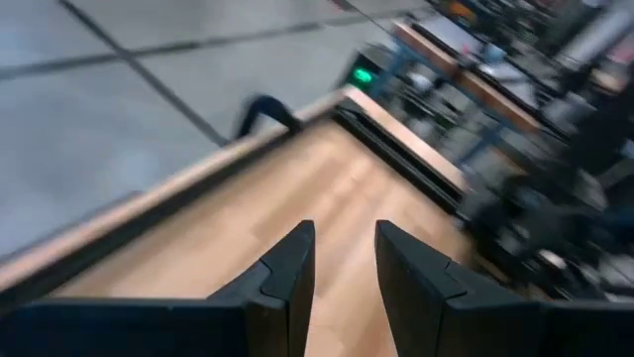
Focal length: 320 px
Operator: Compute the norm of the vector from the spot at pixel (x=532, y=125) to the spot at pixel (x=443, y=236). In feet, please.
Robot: 3.8
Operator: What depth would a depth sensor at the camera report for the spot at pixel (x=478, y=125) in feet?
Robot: 8.5
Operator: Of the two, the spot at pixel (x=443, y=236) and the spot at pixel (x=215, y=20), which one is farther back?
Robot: spot at pixel (x=215, y=20)
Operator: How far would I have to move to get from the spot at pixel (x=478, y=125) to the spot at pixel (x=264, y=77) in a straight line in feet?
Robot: 5.7
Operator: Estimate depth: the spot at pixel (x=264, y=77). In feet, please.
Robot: 7.7
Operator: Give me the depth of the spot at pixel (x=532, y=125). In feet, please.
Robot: 4.6
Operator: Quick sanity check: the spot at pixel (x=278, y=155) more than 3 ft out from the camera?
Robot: No.
